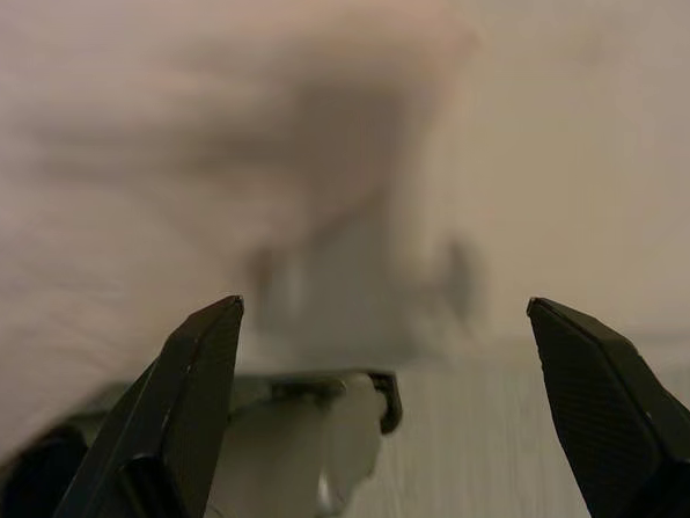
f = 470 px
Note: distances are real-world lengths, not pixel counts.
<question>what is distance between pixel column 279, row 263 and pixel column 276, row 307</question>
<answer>around 2.0 centimeters</answer>
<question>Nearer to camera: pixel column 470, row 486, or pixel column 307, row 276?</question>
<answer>pixel column 307, row 276</answer>
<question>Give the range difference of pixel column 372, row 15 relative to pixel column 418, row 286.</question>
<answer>around -3.4 centimeters</answer>
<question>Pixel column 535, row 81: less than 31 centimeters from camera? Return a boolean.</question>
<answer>true</answer>
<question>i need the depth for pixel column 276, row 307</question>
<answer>around 19.2 centimeters</answer>
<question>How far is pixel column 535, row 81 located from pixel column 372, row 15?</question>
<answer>around 6.4 centimeters</answer>
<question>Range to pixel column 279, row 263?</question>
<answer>around 18.3 centimeters</answer>
